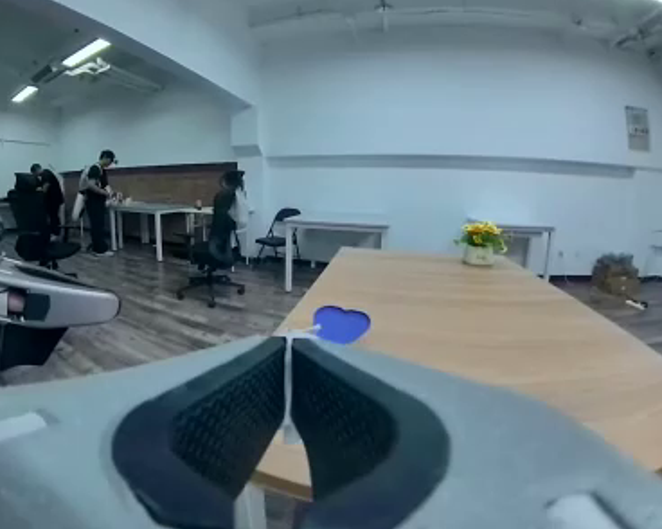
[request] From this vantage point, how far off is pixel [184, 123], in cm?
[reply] 326.2 centimetres
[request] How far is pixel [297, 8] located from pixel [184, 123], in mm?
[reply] 2312 millimetres
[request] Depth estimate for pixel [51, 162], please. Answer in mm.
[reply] 3615 millimetres
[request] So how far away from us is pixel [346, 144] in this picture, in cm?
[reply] 298.3 centimetres
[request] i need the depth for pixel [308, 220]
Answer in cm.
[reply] 247.3 centimetres
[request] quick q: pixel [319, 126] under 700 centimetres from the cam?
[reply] yep
